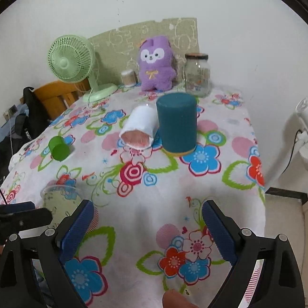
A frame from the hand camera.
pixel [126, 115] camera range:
406 mm.
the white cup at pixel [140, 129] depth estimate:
253 mm.
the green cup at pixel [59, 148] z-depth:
295 mm.
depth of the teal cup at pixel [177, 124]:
217 mm.
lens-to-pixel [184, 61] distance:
478 mm.
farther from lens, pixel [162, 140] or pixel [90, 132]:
Pixel [90, 132].
